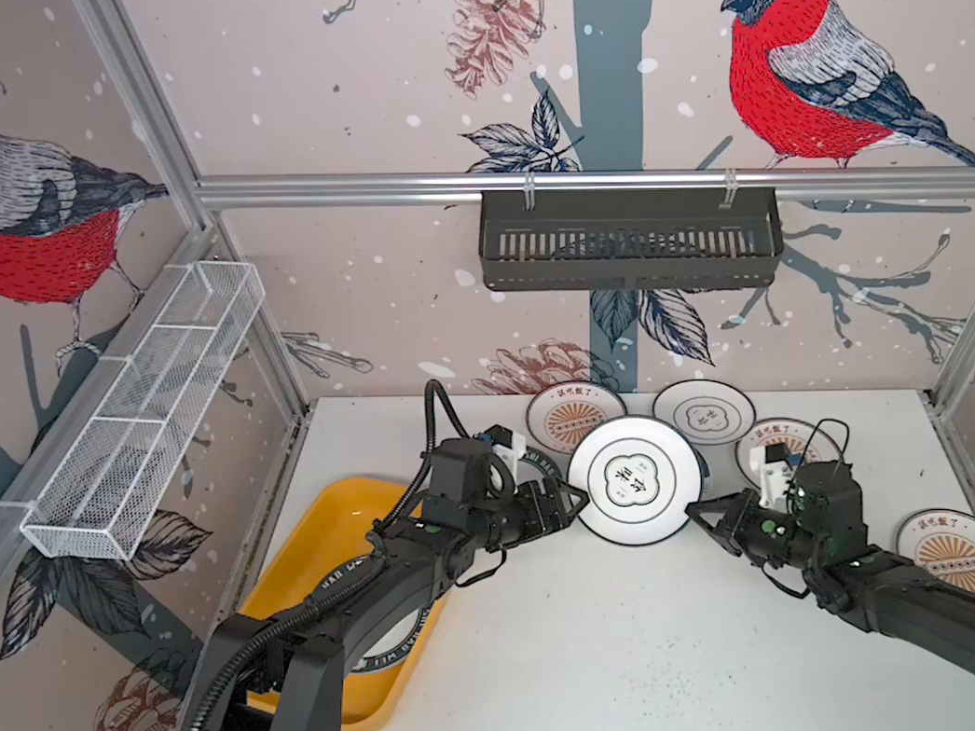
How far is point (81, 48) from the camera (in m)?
0.763
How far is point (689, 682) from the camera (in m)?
0.894
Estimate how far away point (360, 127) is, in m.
0.906
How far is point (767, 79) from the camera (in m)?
0.872
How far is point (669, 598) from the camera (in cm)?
98.0
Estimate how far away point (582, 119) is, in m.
0.911
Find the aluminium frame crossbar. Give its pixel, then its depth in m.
(556, 186), 0.938 m
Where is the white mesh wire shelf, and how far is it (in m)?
(190, 326), 0.893 m
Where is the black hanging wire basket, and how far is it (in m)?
(574, 245), 1.068 m
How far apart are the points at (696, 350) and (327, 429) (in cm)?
66.8
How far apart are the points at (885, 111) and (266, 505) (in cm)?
111.3
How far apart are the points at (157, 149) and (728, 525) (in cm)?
86.8
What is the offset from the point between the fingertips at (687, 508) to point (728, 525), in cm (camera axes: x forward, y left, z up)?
-10.2, -3.2, -1.2
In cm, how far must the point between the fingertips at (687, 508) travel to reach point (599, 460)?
13.3
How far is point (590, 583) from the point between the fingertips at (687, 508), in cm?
19.9
